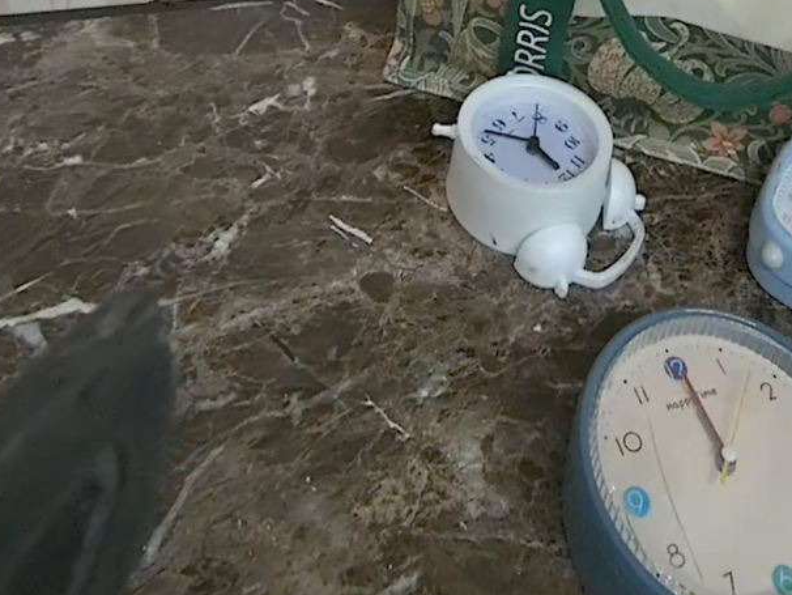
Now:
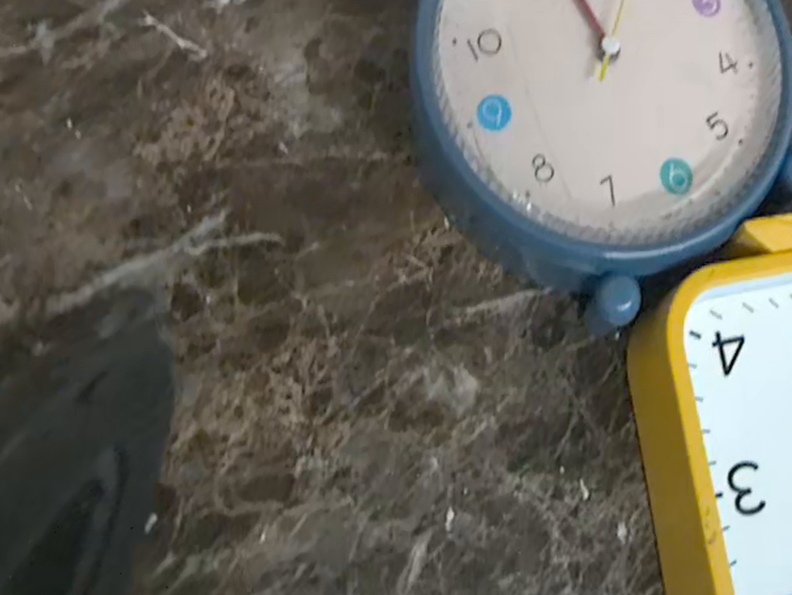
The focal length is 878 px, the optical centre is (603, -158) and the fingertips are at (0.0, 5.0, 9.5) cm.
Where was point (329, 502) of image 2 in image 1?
out of view
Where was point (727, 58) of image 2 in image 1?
out of view
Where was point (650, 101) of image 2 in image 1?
[762, 510]
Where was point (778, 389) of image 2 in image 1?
out of view
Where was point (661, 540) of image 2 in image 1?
out of view
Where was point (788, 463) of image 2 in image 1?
out of view
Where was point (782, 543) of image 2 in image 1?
out of view
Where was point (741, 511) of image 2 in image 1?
out of view
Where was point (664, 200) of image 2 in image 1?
out of view
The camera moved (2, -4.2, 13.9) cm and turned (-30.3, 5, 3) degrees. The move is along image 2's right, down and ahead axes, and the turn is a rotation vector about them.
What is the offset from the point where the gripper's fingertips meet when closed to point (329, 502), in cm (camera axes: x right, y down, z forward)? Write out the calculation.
Same point in image 1: out of view, so can't triangulate
Depth ≈ 22.7 cm
Right of the camera ≈ -7.1 cm
Down from the camera ≈ 16.0 cm
From the fingertips = (right, down, depth) − fingertips = (-7.1, 16.0, 22.7) − (0.0, 5.0, 9.5) = (-7.1, 11.0, 13.2) cm
Between the fingers? no
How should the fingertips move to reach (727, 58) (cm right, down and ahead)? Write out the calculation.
Same point in image 1: out of view, so can't triangulate
Depth ≈ 29.0 cm
Right of the camera ≈ 4.1 cm
Down from the camera ≈ 6.7 cm
From the fingertips = (right, down, depth) − fingertips = (4.1, 6.7, 29.0) − (0.0, 5.0, 9.5) = (4.1, 1.7, 19.5) cm
Between the fingers? no
